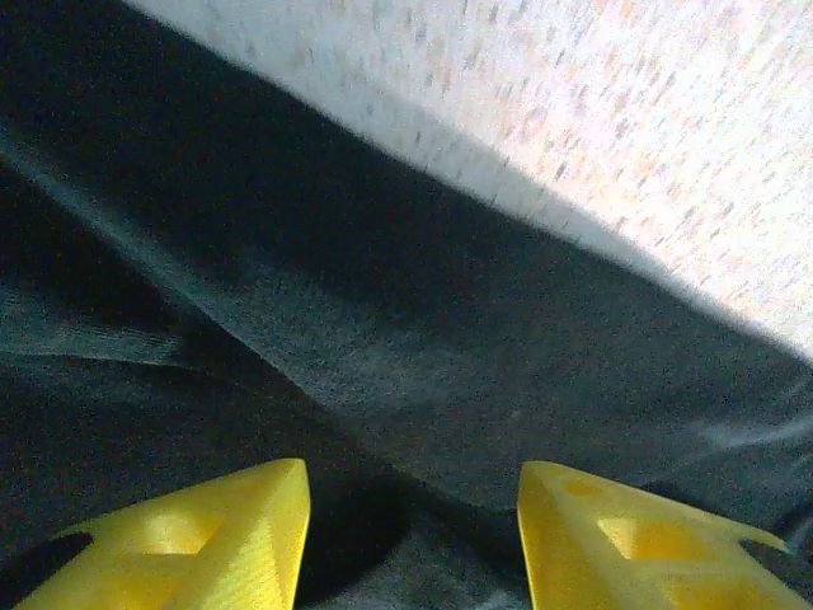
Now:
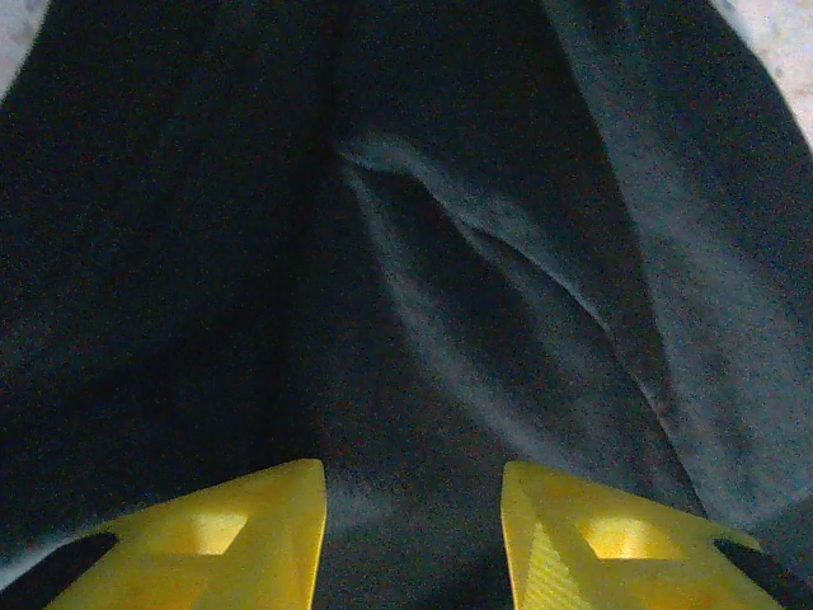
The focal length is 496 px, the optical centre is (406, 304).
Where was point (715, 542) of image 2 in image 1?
on the gripper
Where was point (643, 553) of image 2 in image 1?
on the gripper
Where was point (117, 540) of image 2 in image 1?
on the gripper
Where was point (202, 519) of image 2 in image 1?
on the gripper
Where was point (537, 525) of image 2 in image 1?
on the gripper
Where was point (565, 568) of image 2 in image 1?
on the gripper
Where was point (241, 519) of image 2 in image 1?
on the gripper
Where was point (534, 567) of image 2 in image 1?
on the gripper
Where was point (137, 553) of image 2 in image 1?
on the gripper
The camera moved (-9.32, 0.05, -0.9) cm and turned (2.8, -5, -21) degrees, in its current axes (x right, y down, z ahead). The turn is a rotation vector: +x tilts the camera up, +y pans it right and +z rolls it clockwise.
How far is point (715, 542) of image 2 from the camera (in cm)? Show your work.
Match in image 1: it moves with the camera, so can't triangulate
Depth: about 6.3 cm
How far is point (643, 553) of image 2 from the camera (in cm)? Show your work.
Match in image 1: it moves with the camera, so can't triangulate
Depth: about 7.0 cm
